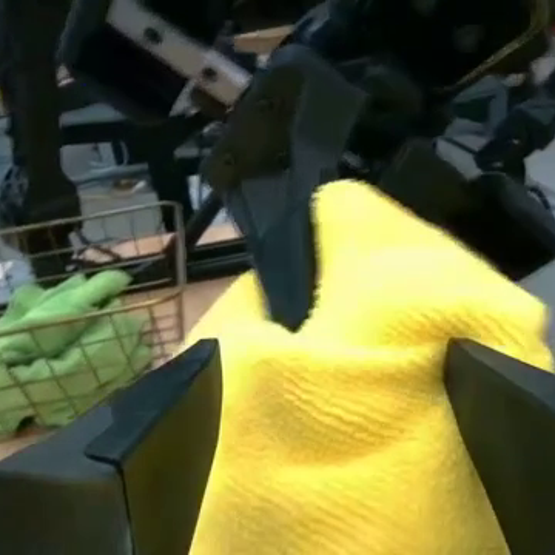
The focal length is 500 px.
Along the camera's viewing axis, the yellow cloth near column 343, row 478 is 10 cm out.
